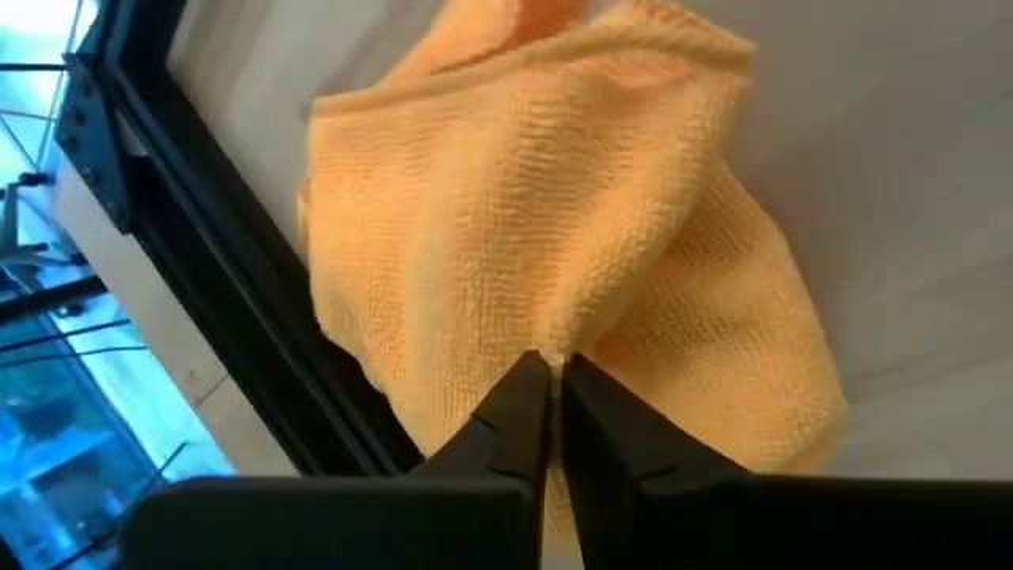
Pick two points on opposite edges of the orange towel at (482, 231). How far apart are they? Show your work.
Real size ≈ 13.7 cm
Endpoints: (302, 228), (781, 238)
Apparent size = √((781 - 302)² + (238 - 228)²) = 479 px
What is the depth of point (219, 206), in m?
0.232
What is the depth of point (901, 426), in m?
0.137
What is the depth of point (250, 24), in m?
0.201
